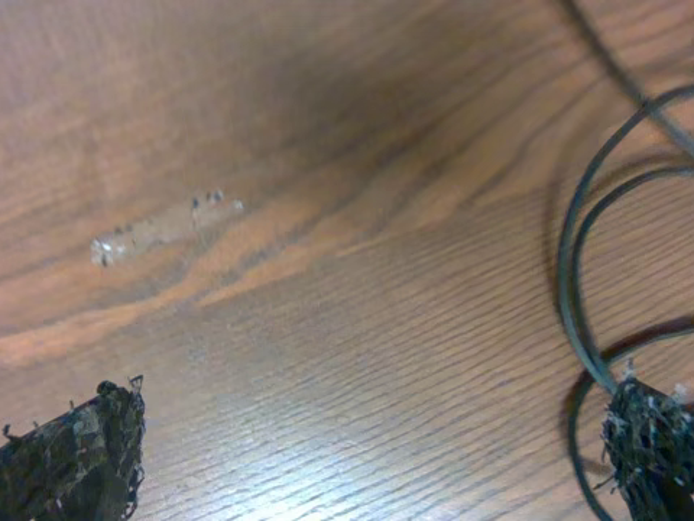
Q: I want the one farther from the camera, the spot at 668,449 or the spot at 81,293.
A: The farther one is the spot at 81,293.
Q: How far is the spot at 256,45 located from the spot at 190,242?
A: That's roughly 11 cm.
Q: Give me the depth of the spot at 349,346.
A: Maybe 24 cm.
